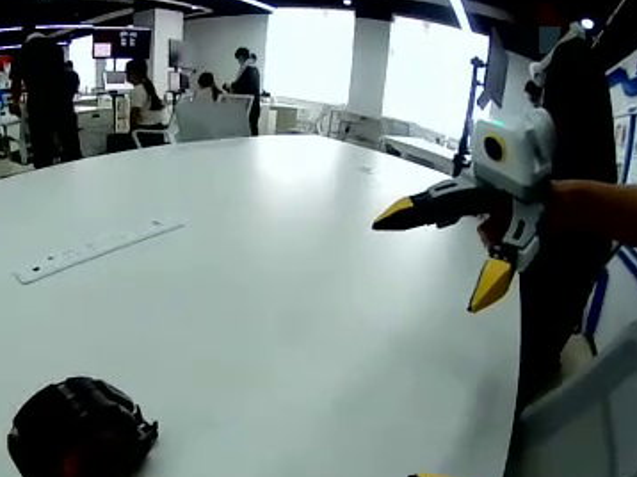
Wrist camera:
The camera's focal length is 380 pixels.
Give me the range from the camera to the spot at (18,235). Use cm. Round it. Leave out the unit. 47
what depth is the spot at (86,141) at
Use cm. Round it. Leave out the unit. 284
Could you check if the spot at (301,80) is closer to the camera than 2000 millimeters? No.
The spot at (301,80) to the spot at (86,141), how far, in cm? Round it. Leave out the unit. 401
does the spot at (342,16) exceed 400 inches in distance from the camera No.
